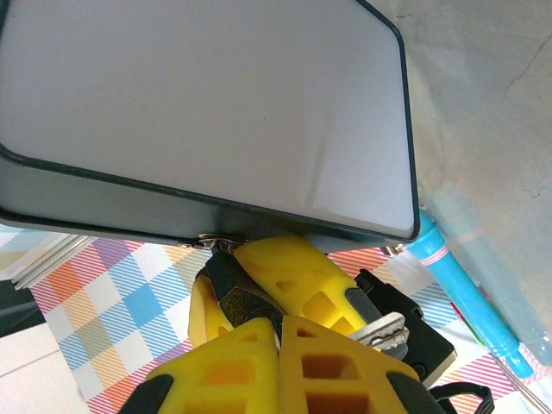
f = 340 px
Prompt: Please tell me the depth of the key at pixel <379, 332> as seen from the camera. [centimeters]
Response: About 11.6 cm from the camera.

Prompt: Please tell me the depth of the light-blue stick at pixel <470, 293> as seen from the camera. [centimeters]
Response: About 39.0 cm from the camera.

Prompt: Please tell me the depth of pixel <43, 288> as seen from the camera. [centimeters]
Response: About 94.8 cm from the camera.

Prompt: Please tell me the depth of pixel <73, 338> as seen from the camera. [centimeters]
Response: About 92.5 cm from the camera.

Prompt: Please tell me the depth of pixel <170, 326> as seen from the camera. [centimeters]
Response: About 84.7 cm from the camera.

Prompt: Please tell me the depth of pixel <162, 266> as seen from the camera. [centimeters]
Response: About 85.7 cm from the camera.

